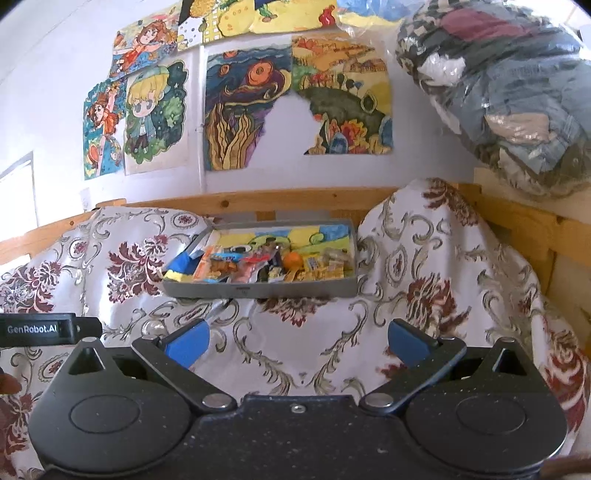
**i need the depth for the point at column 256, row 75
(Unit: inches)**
25.7in

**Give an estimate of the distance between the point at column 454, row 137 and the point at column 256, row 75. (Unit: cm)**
58.3cm

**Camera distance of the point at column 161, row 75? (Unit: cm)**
67.0cm

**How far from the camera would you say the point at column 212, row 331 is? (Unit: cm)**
39.5cm

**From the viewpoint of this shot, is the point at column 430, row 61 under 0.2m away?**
no

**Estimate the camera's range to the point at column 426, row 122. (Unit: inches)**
25.1in

